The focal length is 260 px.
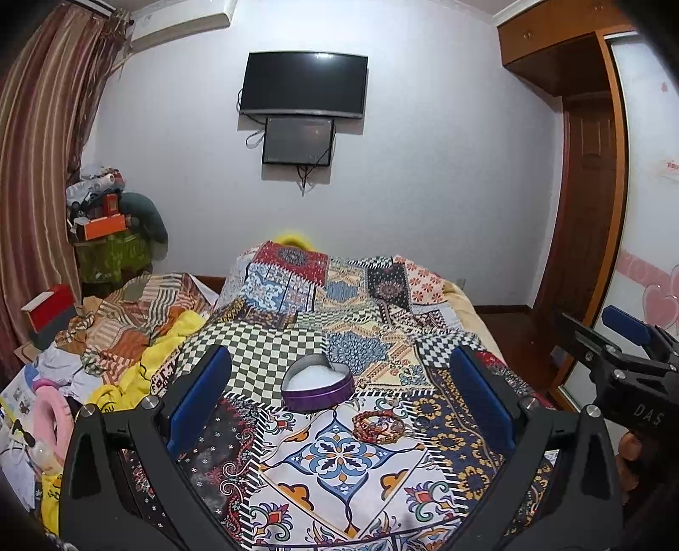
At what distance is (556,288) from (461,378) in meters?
2.23

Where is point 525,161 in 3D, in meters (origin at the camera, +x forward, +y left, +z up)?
(1.517, -1.443, 0.869)

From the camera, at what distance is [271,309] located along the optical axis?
640 mm

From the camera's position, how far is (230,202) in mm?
1488

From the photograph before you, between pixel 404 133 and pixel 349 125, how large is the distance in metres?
0.34

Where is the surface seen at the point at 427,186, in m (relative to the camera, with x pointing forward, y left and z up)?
(1.558, -0.561, 0.562)

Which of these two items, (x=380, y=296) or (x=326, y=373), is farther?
(x=380, y=296)

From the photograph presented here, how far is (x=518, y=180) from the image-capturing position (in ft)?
5.15

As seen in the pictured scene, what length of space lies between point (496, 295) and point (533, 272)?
45.2 centimetres

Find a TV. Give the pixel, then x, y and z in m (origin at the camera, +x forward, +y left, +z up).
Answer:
(304, 87), at (1.220, 0.209, 1.072)

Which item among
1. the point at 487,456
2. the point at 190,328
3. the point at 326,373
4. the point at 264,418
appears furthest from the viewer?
the point at 190,328

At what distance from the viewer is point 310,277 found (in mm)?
837

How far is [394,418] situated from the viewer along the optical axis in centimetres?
28.9

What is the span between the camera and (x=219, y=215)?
4.943 ft

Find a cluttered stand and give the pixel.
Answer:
[110,250]

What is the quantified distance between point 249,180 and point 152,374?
51.67 inches

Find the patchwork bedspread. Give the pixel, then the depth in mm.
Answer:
(340, 466), 207 mm

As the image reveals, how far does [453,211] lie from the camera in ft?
5.36

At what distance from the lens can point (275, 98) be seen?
4.029 feet

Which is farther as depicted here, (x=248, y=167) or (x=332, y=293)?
(x=248, y=167)

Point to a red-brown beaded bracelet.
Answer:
[379,427]

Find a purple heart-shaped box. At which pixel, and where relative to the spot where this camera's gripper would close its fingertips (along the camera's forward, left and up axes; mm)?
[318,388], offset (177, 27, -111)
